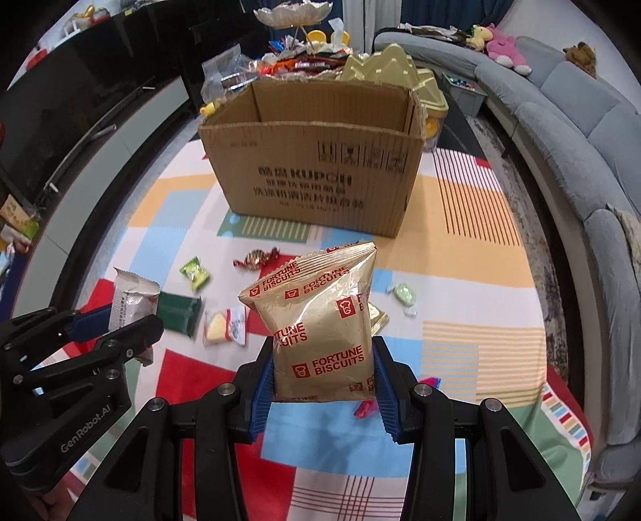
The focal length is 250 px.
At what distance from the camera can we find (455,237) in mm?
308

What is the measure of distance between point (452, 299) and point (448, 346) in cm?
5.9

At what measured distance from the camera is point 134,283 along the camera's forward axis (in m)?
0.12

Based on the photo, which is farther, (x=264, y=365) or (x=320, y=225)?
(x=320, y=225)

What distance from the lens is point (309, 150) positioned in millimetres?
212

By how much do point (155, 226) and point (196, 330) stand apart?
0.22 metres

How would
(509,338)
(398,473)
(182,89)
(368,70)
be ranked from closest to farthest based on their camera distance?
(398,473) → (509,338) → (368,70) → (182,89)

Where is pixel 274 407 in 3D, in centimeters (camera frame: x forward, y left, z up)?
(22.7, 5.1, -13.7)

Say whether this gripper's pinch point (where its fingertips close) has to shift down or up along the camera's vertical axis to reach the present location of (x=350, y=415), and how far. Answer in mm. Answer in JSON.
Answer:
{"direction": "down", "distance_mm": 104}

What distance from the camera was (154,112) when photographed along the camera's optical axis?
0.97 metres

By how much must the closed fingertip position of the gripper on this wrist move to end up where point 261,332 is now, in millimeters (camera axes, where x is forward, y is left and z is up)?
(136, 71, -26)

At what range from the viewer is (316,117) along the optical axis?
0.31m

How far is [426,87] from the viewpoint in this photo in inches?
11.52

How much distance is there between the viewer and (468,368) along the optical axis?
23.1 centimetres

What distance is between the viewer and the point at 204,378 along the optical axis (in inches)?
9.54

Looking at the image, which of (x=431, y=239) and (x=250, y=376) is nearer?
(x=250, y=376)

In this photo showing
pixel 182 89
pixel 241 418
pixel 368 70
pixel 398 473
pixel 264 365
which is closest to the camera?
pixel 241 418

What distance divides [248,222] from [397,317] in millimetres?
236

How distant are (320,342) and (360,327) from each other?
1.7 centimetres

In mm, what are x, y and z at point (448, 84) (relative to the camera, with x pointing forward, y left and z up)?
(1099, -815, 1253)

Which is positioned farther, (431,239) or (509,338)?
(431,239)

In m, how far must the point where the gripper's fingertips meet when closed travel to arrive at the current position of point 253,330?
0.16

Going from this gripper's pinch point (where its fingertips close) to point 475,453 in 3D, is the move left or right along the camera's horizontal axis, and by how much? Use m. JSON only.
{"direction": "right", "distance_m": 0.048}

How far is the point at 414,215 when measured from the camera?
1.075ft

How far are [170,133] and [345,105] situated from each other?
5.373 ft

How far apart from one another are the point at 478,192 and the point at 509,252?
12.4 cm

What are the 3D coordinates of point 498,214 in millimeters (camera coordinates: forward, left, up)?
(325, -287, 102)
